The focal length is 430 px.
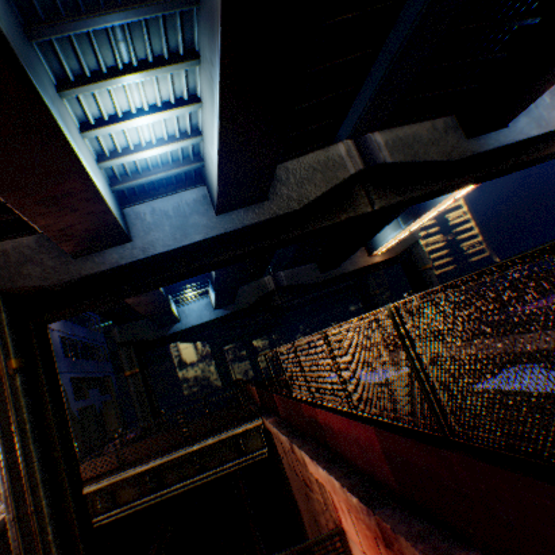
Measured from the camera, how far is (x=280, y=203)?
16.7 m

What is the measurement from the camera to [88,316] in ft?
136

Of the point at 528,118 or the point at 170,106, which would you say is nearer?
the point at 170,106

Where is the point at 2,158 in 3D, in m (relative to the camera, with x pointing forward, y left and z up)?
(8.41, 5.72, 2.47)

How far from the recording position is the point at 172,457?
55.2 ft

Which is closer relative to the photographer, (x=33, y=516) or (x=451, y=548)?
(x=451, y=548)

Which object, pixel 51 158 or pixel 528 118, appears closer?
pixel 51 158

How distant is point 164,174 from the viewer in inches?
564

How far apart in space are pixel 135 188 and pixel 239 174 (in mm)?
4150

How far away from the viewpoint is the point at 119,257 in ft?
50.5

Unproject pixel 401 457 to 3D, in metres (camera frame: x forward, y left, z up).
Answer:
(4.91, -1.31, -1.90)

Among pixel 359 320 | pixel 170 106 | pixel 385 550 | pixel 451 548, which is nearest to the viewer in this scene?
pixel 451 548

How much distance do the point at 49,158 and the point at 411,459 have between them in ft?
29.2

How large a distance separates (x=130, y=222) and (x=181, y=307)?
26.1 meters

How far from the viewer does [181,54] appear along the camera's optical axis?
9534 millimetres

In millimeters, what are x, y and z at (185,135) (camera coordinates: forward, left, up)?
(12919, 2882, 4426)

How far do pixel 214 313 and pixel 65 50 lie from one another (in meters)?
34.1

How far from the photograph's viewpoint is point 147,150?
41.2 ft

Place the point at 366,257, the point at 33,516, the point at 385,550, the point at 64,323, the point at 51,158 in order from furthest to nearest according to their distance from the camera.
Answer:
the point at 366,257
the point at 64,323
the point at 33,516
the point at 51,158
the point at 385,550

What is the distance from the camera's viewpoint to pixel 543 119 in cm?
1938

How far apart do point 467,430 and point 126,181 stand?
1325cm

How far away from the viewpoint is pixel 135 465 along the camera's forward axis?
655 inches

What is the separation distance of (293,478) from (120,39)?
13896 mm
